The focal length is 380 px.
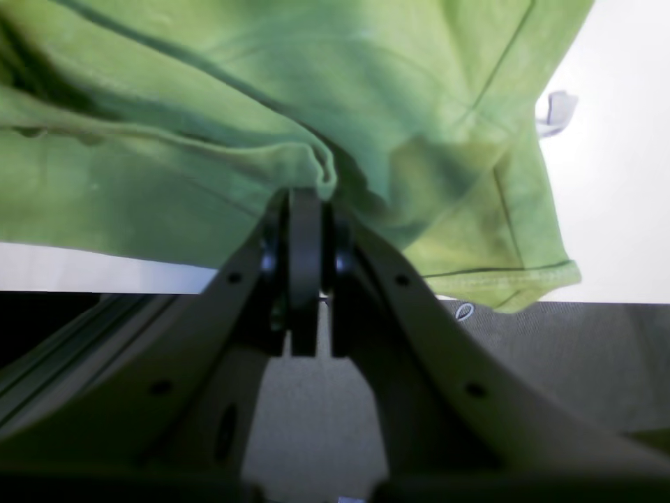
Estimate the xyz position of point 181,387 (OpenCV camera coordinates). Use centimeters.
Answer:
(-2.4, 2.1, 5.7)

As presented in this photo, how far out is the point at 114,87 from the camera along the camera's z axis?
0.503ft

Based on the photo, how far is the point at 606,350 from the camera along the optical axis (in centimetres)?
96.5

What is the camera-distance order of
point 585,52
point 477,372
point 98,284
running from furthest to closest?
point 98,284 → point 585,52 → point 477,372

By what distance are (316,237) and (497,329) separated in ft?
3.327

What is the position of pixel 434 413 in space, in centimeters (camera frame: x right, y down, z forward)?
(1.5, 2.5, 6.1)

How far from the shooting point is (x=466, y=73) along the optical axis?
0.437ft

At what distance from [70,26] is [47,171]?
0.228ft

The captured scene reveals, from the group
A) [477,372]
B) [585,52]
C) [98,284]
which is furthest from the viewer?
[98,284]

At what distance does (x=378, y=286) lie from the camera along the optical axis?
0.275ft

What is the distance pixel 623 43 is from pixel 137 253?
21.9 cm

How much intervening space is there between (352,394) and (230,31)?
1.142 meters

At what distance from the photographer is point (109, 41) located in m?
0.146

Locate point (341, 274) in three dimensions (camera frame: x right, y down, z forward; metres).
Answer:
(0.001, 0.006, 0.092)

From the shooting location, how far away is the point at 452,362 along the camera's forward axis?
6.4cm

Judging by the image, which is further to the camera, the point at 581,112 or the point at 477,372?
the point at 581,112

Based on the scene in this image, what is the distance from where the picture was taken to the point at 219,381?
0.065 metres

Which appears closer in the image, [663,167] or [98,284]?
[663,167]

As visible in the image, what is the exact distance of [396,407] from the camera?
76 millimetres

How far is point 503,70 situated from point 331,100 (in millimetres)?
60

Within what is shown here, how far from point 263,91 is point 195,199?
2.28 inches

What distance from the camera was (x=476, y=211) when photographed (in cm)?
15.3

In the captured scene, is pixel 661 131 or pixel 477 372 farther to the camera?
pixel 661 131
